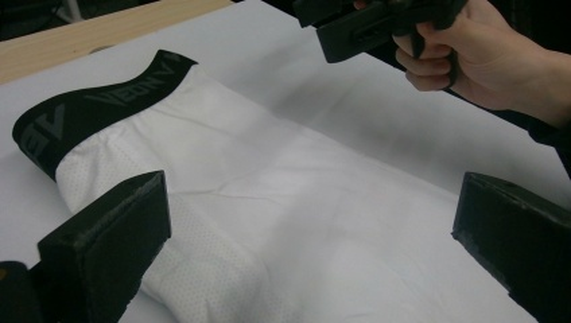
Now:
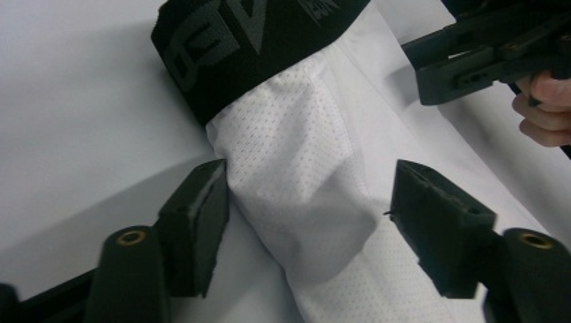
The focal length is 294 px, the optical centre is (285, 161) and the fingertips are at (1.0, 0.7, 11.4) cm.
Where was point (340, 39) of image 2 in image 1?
[155, 105]
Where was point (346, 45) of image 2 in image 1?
[168, 104]
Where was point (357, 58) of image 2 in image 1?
[180, 108]
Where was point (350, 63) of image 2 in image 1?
[165, 115]
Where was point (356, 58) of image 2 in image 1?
[178, 109]
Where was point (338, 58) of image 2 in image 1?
[151, 116]
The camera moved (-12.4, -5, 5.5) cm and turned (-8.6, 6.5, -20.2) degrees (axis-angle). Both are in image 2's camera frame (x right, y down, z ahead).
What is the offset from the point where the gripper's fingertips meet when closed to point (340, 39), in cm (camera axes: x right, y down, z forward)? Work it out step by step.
In image 1: (155, 105)
Lens distortion: small
With the camera's turn undone = (155, 105) rotated by (8.6, -6.5, 20.2) degrees = (144, 0)
Parallax in x = 144 - 340 = -196 px
Pixels from centre = 144 - 285 = -141 px
Depth = (focal length × move right - pixels from centre × move ahead) / parallax = (294 × (-12.4) - (-141) × 5.5) / (-196) = (-3645.6 - (-775.5)) / (-196) = -2870.1 / (-196) = 14.6 cm
Right of the camera = (x - centre x) × depth / focal length = (340 - 285) × 14.6 / 294 = 2.7 cm
Down from the camera = (y - centre y) × depth / focal length = (39 - 161) × 14.6 / 294 = -6.1 cm
From the fingertips = (right, down, depth) - fingertips = (2.7, -6.1, 14.6) - (1.0, 0.7, 11.4) = (1.7, -6.8, 3.2) cm
Between the fingers? no
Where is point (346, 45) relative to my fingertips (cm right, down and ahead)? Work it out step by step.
In image 1: (168, 104)
Lens distortion: small
With the camera's turn undone = (168, 104) rotated by (8.6, -6.5, 20.2) degrees = (159, 5)
Parallax in x = 159 - 346 = -187 px
Pixels from centre = 159 - 285 = -126 px
Depth = (focal length × move right - pixels from centre × move ahead) / parallax = (294 × (-12.4) - (-126) × 5.5) / (-187) = (-3645.6 - (-693)) / (-187) = -2952.6 / (-187) = 15.8 cm
Right of the camera = (x - centre x) × depth / focal length = (346 - 285) × 15.8 / 294 = 3.3 cm
Down from the camera = (y - centre y) × depth / focal length = (45 - 161) × 15.8 / 294 = -6.2 cm
From the fingertips = (right, down, depth) - fingertips = (3.3, -6.2, 15.8) - (1.0, 0.7, 11.4) = (2.3, -6.9, 4.4) cm
Between the fingers? no
